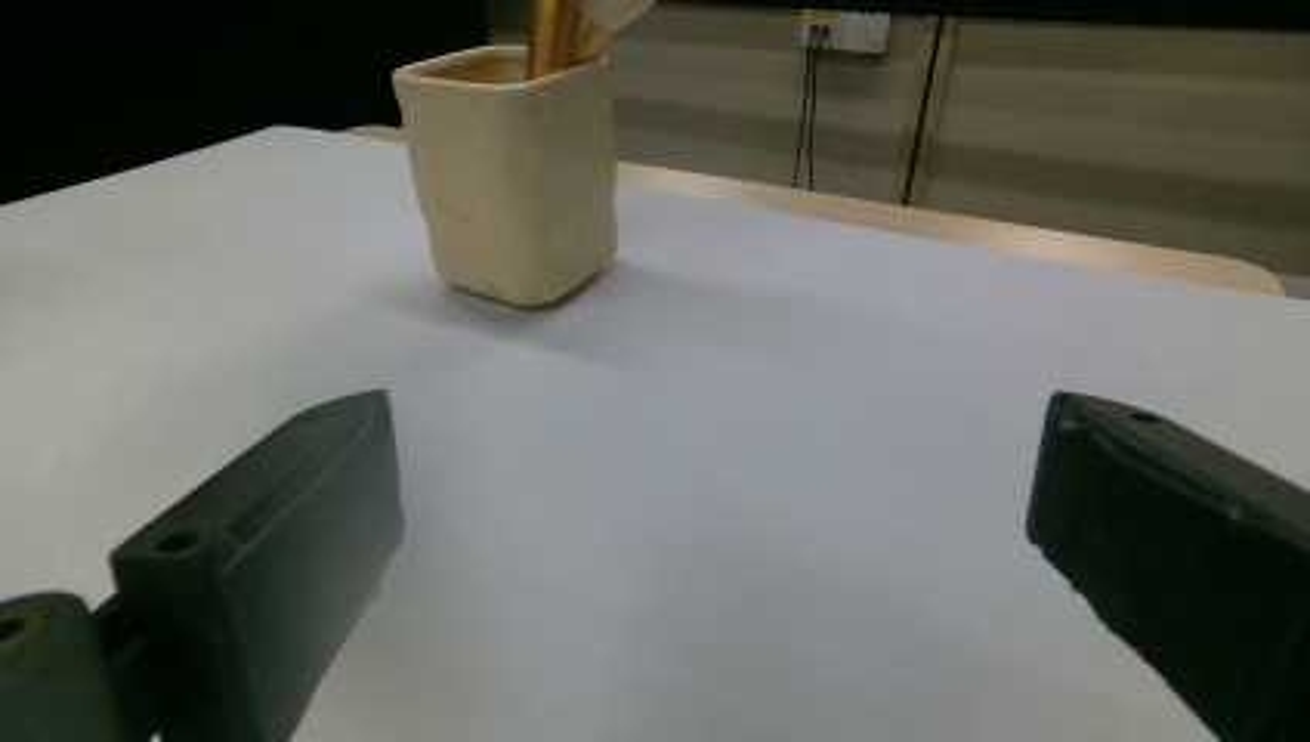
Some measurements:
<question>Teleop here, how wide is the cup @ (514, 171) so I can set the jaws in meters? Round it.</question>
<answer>0.10 m</answer>
